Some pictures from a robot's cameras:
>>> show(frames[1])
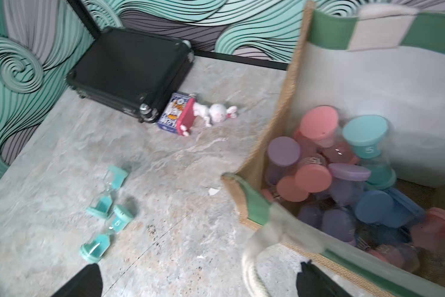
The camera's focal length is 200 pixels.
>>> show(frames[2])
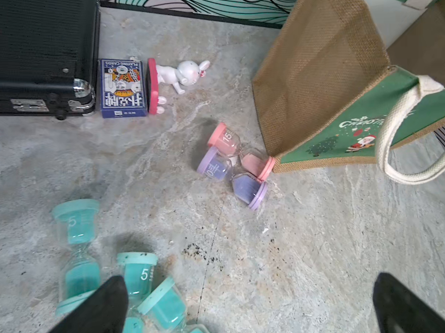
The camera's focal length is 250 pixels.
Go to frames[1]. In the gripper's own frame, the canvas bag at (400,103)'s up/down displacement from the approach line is 4.7 cm up.
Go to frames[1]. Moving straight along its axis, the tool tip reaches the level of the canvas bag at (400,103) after 14.6 cm.
